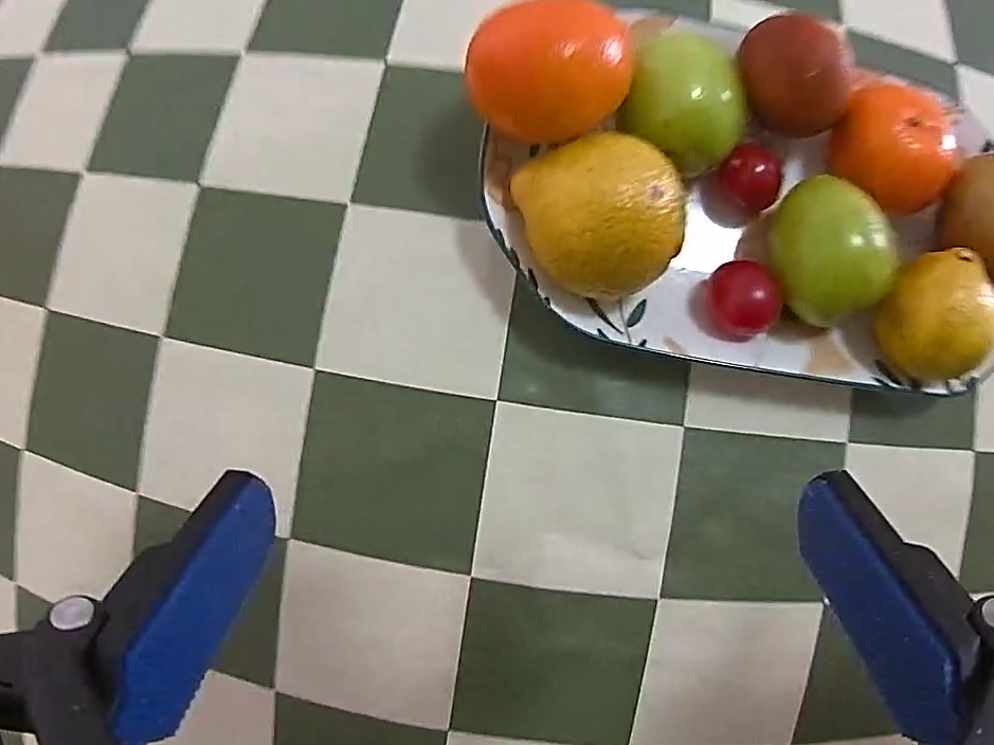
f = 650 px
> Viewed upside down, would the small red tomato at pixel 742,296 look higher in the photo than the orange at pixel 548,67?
yes
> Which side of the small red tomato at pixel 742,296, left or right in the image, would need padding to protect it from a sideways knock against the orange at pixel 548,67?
left
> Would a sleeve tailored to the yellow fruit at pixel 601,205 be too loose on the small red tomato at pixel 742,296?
yes
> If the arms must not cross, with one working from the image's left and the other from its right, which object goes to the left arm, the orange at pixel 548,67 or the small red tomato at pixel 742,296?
the orange
